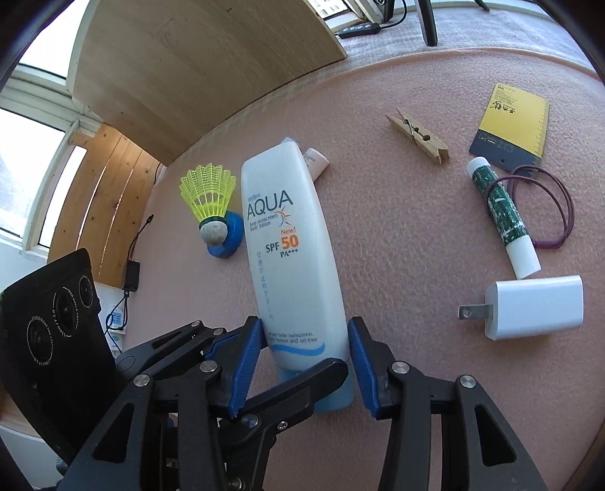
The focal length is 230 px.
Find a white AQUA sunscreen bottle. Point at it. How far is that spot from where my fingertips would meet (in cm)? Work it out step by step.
Where the fingertips would meet: pixel (305, 326), depth ≈ 12.9 cm
White AQUA sunscreen bottle: pixel (293, 266), depth ≈ 10.7 cm
Ahead = object depth - fingertip depth = 10.7 - 12.9 = -2.2 cm
Right of the fingertips ≈ -0.6 cm
Down from the fingertips ≈ -3.5 cm
Total distance = √(ahead² + right² + down²) = √((-2.2)² + (-0.6)² + (-3.5)²) = 4.2 cm
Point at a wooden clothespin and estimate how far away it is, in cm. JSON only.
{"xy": [408, 125], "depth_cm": 12.9}
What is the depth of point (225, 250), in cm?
21.8
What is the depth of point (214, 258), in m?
0.247
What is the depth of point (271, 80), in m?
0.266
